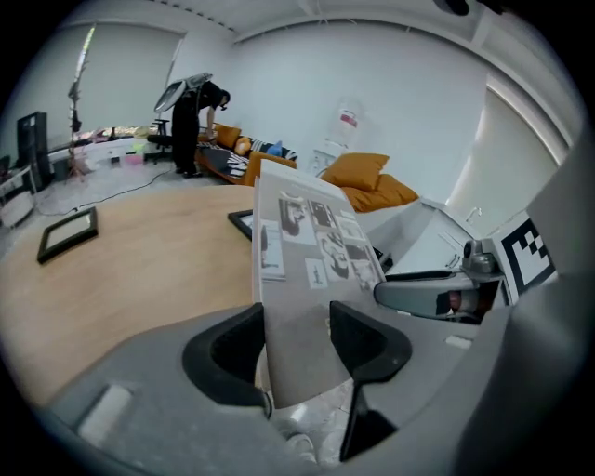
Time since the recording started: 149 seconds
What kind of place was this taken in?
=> An indoor room with white walls
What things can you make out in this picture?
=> I can see a printed board or book by the gripper, a wooden table, a dark frame, orange cushions, a person in dark clothes and a black-and-white marker.
distance camera the book at (311, 251)
Answer in m. Leave out the unit.
=> 0.120
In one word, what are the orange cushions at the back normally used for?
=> Comfort
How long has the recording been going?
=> The recording has been going for 149 seconds.
